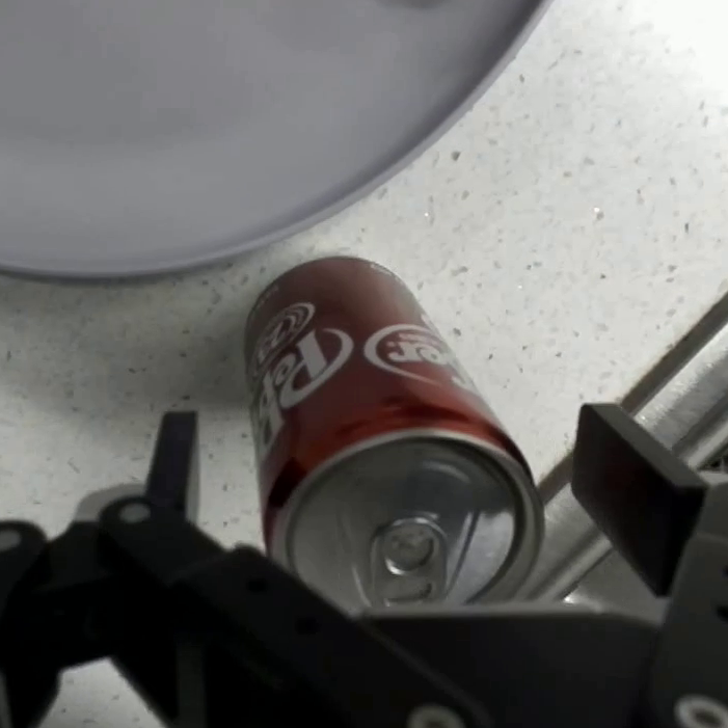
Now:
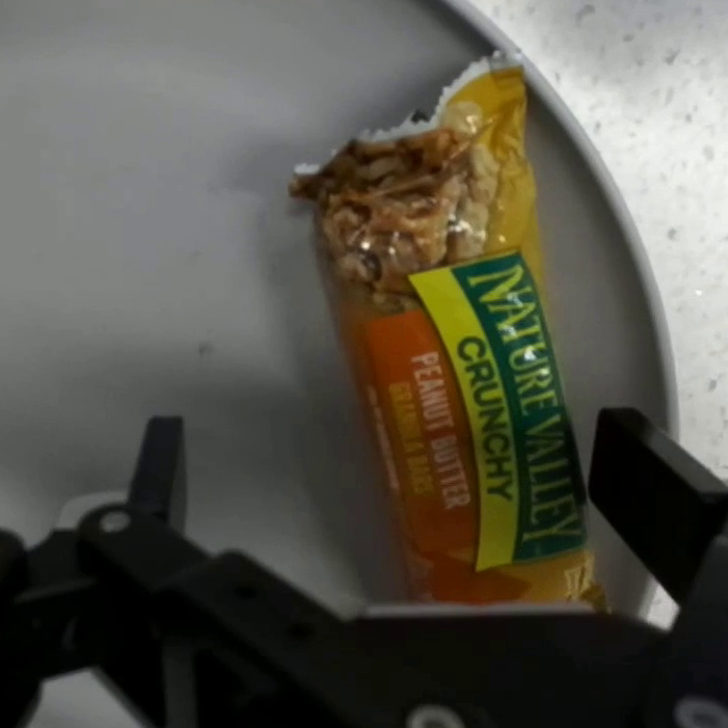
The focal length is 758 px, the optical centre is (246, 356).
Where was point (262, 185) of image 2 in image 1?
out of view
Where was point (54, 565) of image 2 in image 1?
on the gripper
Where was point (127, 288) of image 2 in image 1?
out of view
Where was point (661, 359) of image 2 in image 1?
out of view
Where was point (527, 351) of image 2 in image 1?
out of view
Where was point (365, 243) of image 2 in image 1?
out of view
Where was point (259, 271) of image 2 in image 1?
out of view
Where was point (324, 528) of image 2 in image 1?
out of view
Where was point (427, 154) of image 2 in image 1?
out of view
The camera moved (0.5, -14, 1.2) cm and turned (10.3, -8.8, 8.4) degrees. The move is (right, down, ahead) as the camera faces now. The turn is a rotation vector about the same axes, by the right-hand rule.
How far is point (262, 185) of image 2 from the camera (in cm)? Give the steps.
In image 1: out of view, so can't triangulate
Depth by eye ≈ 16.8 cm
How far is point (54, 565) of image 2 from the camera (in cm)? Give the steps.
In image 1: it moves with the camera, so can't triangulate
Depth by eye ≈ 11.0 cm
